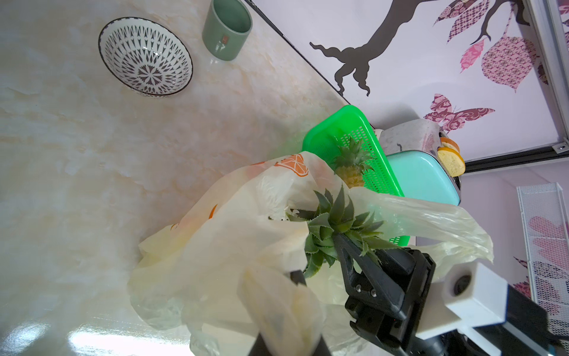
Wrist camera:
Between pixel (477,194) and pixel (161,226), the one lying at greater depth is pixel (477,194).
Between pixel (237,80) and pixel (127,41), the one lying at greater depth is pixel (237,80).
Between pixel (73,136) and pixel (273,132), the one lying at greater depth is pixel (273,132).
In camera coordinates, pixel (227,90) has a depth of 0.421 metres.
